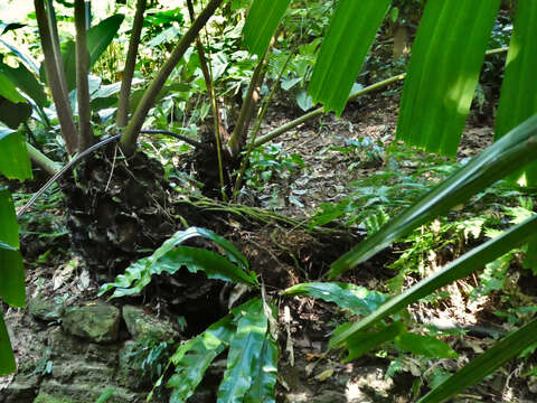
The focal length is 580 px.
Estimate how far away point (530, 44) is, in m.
0.943
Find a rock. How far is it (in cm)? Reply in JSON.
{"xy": [93, 321], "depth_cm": 199.4}
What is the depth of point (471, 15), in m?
0.962
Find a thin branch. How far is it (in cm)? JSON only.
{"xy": [65, 170], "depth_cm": 175.1}
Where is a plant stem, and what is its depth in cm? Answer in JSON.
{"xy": [246, 110], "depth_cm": 223.5}
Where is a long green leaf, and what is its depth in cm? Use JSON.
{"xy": [341, 296], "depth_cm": 170.3}
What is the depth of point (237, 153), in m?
2.328
